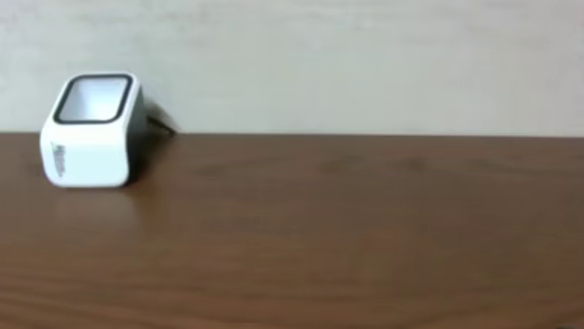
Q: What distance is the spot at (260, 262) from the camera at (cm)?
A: I'd estimate 38.6cm.
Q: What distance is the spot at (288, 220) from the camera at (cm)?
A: I'd estimate 44.2cm.
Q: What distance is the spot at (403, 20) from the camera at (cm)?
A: I'd estimate 54.7cm.
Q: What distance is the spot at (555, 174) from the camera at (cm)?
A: I'd estimate 51.4cm.
